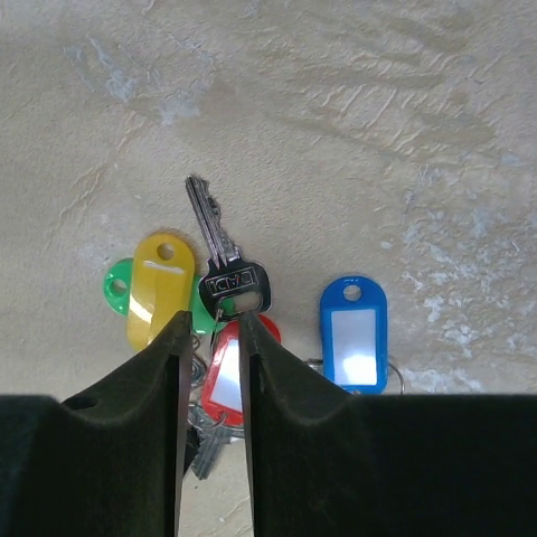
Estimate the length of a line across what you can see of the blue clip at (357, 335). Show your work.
Physical span ~ 2.2 cm
Opposite edges: (321, 335), (387, 335)
Apparent span = 387 - 321 = 66 px
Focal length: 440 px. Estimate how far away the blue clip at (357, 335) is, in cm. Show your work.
Depth = focal length * physical span / apparent span = 440 * 2.2 / 66 = 14.7 cm
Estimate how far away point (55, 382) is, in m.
0.191
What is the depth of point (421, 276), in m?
0.143
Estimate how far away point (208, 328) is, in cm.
16.1
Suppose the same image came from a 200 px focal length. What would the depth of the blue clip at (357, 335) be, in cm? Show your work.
Depth = focal length * physical span / apparent span = 200 * 2.2 / 66 = 6.7 cm
